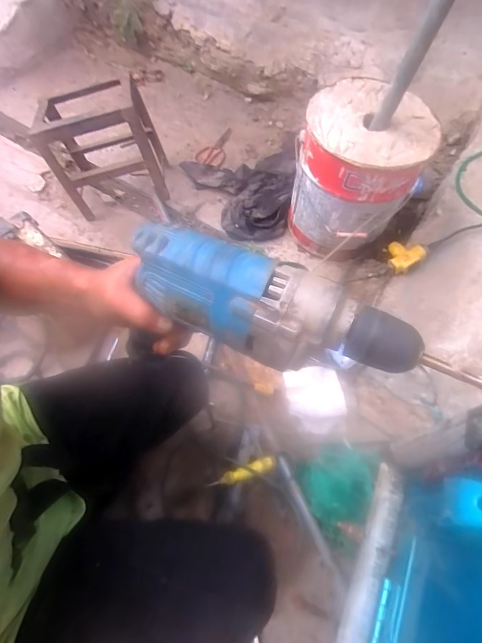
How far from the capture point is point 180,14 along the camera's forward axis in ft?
4.592

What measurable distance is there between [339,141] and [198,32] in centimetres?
98.7

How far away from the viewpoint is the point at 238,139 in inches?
54.06

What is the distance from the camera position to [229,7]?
136.4cm

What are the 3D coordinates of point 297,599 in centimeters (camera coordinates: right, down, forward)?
(10.6, 52.2, 68.5)

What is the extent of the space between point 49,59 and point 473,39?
1648 millimetres

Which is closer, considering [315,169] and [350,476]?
[350,476]

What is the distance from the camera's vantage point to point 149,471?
809 mm

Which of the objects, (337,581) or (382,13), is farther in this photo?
(382,13)

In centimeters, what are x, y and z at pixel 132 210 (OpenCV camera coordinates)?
(-35.6, -36.4, 119.5)

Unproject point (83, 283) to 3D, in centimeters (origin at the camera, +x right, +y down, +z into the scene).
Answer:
(-15.7, -3.8, 36.3)

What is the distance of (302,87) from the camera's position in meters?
1.324

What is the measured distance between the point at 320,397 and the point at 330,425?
0.066m

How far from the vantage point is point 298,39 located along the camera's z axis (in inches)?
49.08

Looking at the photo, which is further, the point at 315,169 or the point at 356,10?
the point at 356,10

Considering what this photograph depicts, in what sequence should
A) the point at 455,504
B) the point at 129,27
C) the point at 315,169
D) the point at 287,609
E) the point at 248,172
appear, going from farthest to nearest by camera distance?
1. the point at 129,27
2. the point at 248,172
3. the point at 315,169
4. the point at 287,609
5. the point at 455,504

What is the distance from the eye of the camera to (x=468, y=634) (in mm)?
494

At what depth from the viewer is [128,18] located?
1466 millimetres

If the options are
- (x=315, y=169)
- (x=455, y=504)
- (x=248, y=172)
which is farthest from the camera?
(x=248, y=172)

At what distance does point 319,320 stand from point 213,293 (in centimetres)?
8.0

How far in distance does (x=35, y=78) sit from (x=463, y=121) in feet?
5.526

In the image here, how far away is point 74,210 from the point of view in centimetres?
119.9

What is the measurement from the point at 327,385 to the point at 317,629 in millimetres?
469
